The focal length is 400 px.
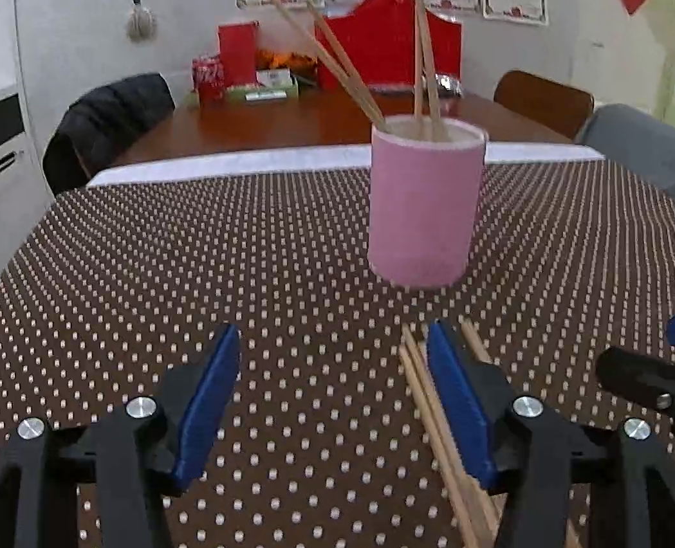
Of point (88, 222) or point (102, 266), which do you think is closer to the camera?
point (102, 266)

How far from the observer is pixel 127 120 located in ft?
2.38

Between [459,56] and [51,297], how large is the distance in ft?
3.67

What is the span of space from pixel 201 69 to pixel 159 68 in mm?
385

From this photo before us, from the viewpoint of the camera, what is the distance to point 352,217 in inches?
14.71

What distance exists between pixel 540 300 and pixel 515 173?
264 millimetres

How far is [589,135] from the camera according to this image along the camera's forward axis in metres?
0.69

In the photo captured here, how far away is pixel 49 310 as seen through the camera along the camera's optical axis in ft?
0.81

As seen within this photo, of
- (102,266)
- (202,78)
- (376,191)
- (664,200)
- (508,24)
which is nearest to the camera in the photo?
(376,191)

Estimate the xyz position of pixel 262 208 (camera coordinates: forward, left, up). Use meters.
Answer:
(0.391, 0.075, 0.066)

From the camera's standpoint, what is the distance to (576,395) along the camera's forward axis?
0.644 feet

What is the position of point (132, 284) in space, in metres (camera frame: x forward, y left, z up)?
(0.282, 0.161, -0.012)

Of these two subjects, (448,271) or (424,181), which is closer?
(424,181)

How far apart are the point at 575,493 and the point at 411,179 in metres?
0.21

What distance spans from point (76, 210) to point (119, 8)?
0.99 metres

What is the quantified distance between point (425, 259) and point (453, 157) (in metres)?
0.07

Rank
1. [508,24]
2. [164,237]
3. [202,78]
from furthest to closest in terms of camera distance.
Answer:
[508,24]
[202,78]
[164,237]

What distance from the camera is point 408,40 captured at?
924mm

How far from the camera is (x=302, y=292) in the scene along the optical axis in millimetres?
283

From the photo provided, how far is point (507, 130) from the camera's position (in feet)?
2.17

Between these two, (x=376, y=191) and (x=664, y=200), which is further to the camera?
(x=664, y=200)

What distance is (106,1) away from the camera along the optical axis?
87.3 centimetres

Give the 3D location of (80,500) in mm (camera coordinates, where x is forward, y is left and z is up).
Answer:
(142, 124, -117)
